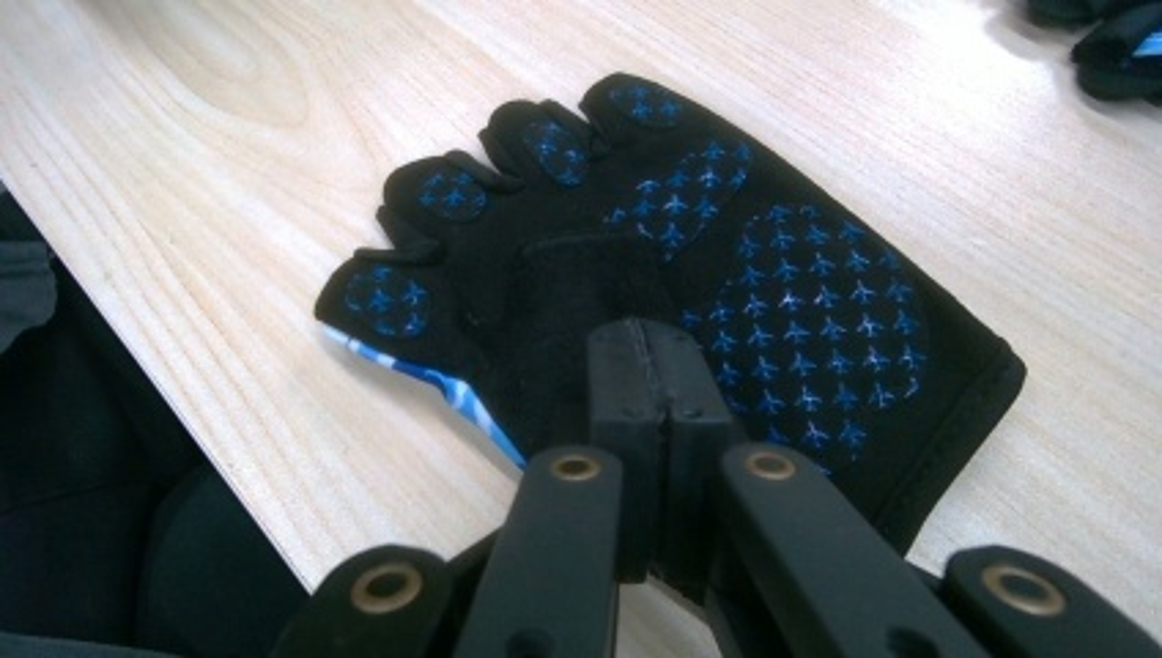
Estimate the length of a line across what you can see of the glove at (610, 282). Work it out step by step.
Real size ≈ 12.5 cm
Edges: (428, 159), (935, 501)
Apparent size = √((935 − 428)² + (501 − 159)²) = 612 px
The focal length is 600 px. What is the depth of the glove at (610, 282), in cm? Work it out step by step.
Depth = focal length × real size / apparent size = 600 × 12.5 / 612 = 12.3 cm
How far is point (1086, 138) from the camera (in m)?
0.14
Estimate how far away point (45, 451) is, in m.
0.22
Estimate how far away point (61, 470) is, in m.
0.22
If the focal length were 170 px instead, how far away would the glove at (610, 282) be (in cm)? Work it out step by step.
Depth = focal length × real size / apparent size = 170 × 12.5 / 612 = 3.5 cm
